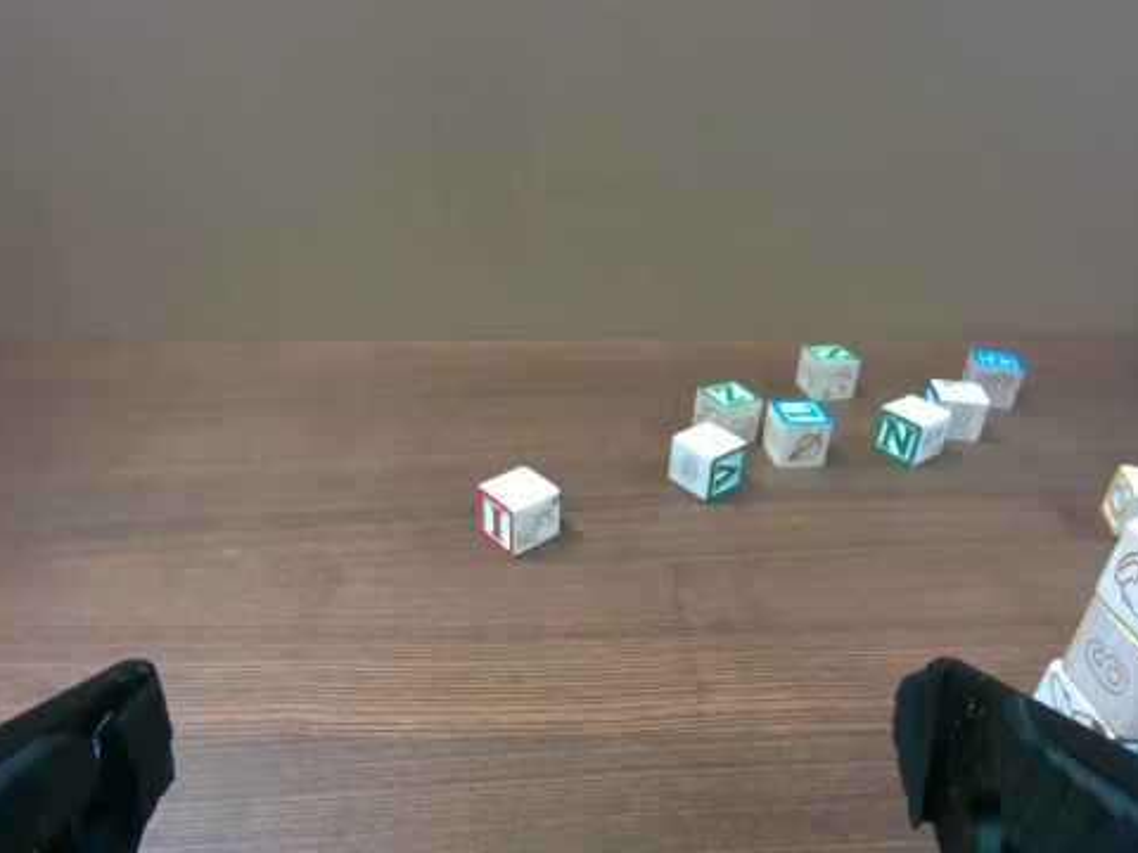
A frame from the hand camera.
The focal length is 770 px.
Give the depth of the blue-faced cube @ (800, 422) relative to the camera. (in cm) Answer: 45.2 cm
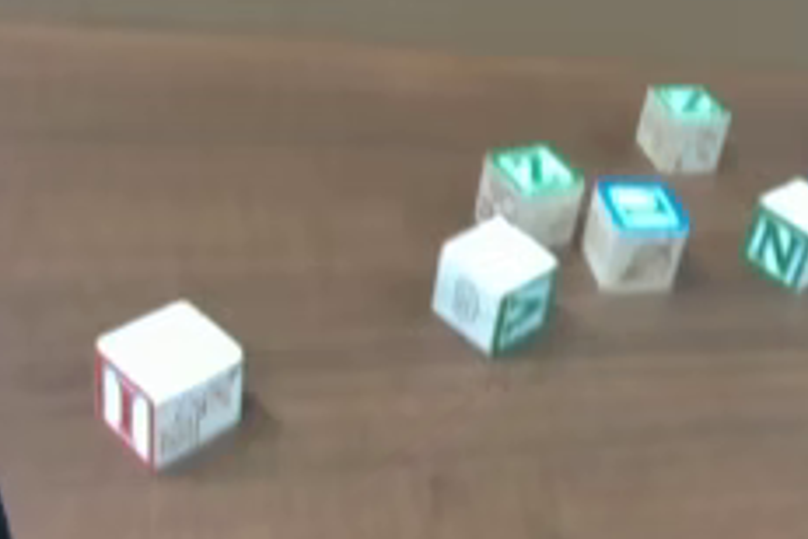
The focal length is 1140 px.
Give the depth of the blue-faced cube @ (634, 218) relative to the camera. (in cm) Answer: 44.0 cm
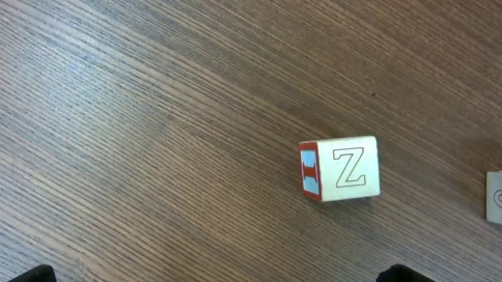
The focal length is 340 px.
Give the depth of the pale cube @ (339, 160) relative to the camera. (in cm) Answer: 16.3 cm
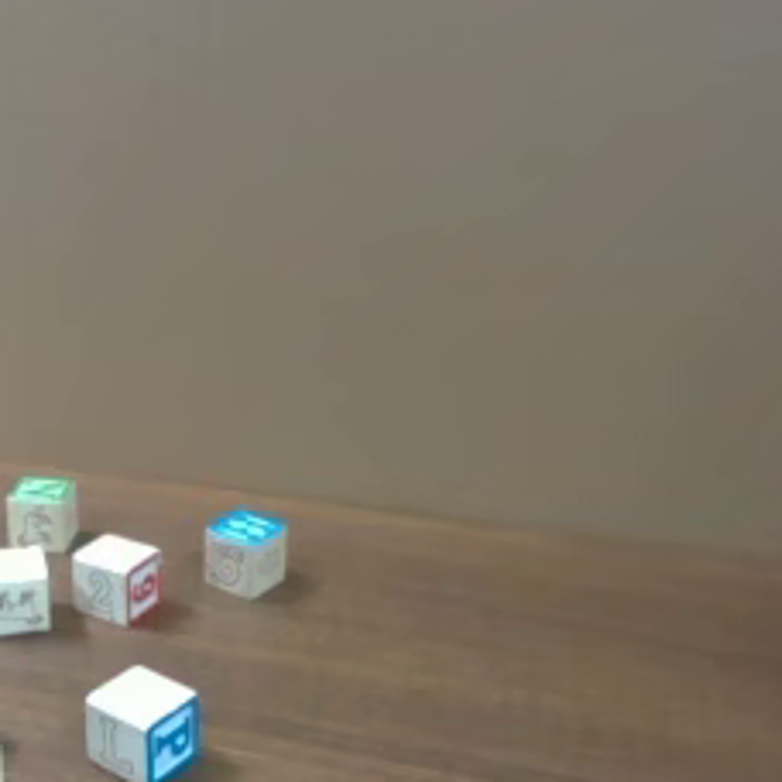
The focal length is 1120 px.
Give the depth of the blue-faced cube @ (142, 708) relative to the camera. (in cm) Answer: 40.3 cm
